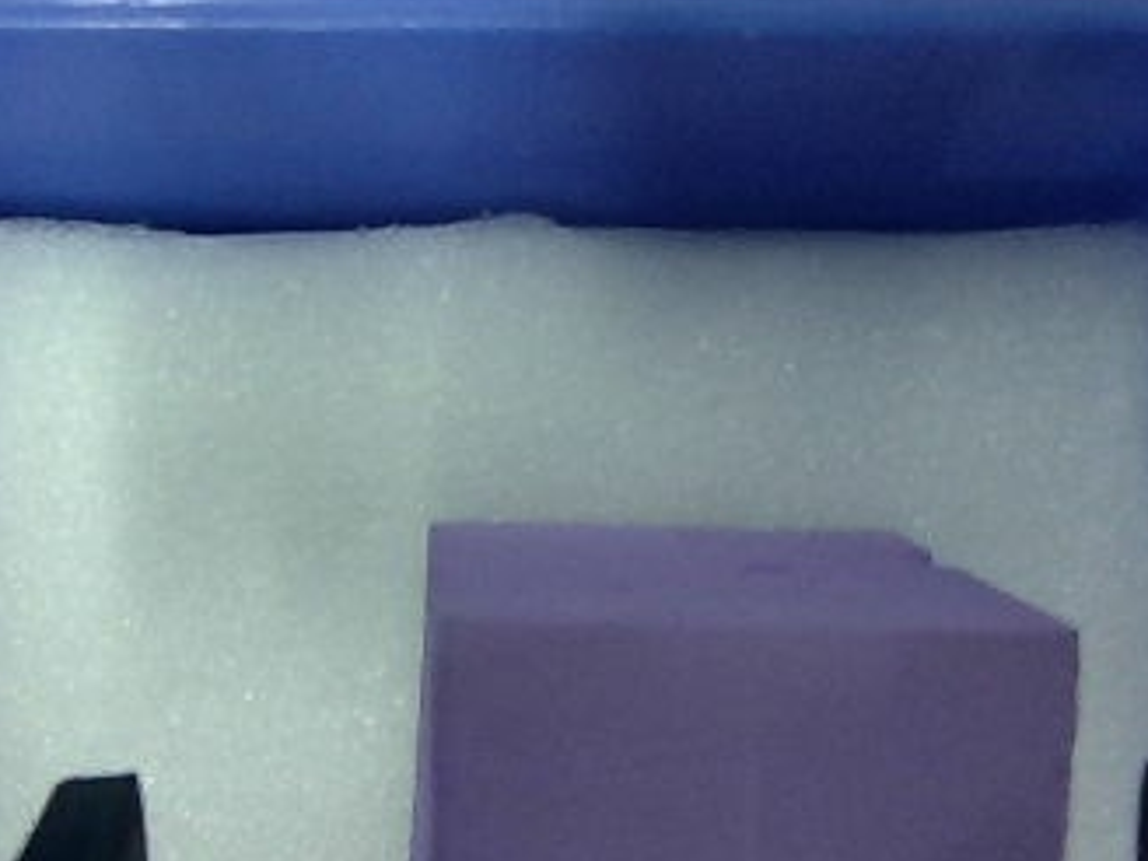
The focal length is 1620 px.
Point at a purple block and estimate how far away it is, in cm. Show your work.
Location: (747, 775)
Edges: (419, 793), (1067, 808)
Size in the image = √((1067 - 419)² + (808 - 793)²) = 648 px
Physical size ≈ 5.8 cm
Distance from the camera = focal length · physical size / size in the image = 1620 · 5.8 / 648 = 14.5 cm
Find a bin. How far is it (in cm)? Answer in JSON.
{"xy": [372, 12], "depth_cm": 17.0}
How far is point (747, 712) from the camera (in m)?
0.145
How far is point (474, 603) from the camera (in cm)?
14.9
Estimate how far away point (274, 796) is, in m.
0.201
